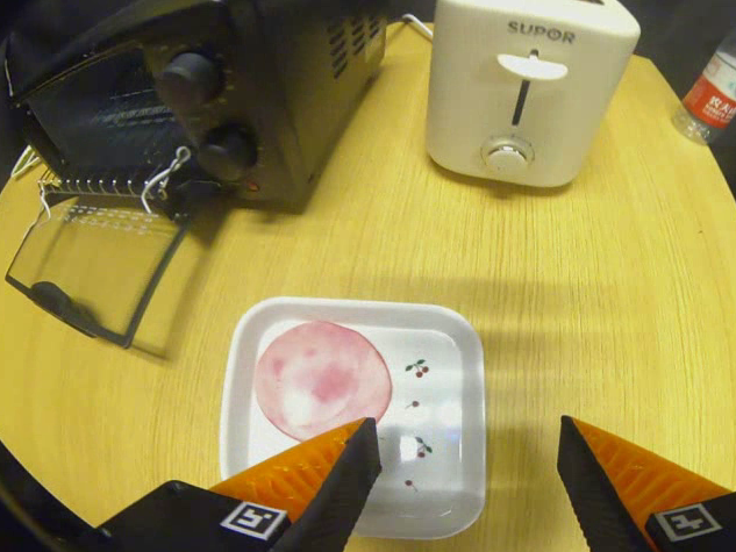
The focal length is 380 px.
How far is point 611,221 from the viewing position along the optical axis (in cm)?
24.8

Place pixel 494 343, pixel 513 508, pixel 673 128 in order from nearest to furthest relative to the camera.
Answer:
pixel 513 508 → pixel 494 343 → pixel 673 128

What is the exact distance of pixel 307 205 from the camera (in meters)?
0.289

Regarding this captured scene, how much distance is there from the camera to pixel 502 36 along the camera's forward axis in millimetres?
165

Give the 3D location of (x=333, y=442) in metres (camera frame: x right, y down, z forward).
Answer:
(-0.018, 0.072, 0.132)

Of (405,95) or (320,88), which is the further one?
(405,95)

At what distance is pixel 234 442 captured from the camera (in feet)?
0.621

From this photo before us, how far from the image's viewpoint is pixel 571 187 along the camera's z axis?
27.1 cm

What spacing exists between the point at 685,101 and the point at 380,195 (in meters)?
0.401

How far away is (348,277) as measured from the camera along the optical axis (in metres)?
0.247

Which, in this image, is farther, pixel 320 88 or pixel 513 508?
pixel 320 88

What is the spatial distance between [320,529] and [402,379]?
5.04 inches

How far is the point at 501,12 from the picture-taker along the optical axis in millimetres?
151

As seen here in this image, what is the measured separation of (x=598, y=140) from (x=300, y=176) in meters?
0.291

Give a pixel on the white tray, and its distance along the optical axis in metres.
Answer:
(454, 360), 0.202 metres

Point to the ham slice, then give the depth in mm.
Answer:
(322,379), 204 mm

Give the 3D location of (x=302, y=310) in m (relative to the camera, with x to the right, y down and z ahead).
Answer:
(-0.041, 0.024, 0.229)

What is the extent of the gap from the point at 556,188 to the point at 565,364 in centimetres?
17.1

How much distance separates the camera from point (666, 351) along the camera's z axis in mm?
182
